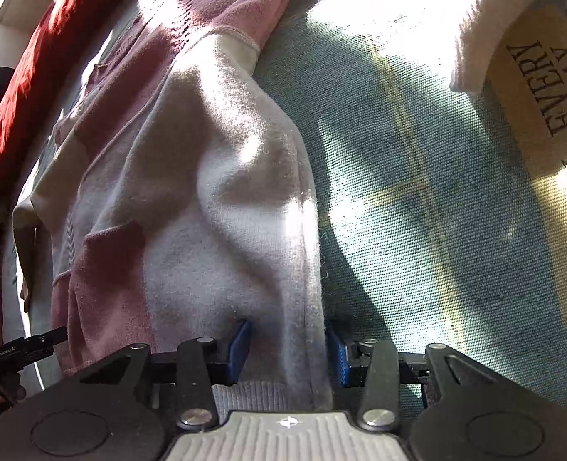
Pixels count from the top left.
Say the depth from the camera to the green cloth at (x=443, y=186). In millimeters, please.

125 mm

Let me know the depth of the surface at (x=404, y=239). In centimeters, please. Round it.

13 cm

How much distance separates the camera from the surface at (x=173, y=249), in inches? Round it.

7 in

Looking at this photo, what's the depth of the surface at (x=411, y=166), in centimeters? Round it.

13 cm

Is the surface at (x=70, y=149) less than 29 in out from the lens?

yes

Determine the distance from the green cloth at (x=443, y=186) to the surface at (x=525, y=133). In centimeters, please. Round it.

5 cm

